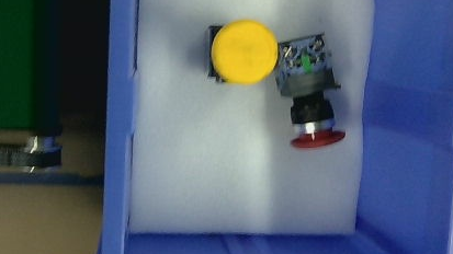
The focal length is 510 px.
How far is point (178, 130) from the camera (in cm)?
37.5
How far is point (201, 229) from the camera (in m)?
0.382
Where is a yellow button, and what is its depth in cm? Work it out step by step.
Pixel: (245, 47)
Opposite edges: (211, 52), (276, 52)
Size in the image = 276 - 211 = 65 px
Physical size ~ 3.8 cm
Depth = focal length * physical size / size in the image = 510 * 3.8 / 65 = 29.8 cm
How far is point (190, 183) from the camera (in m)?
0.378
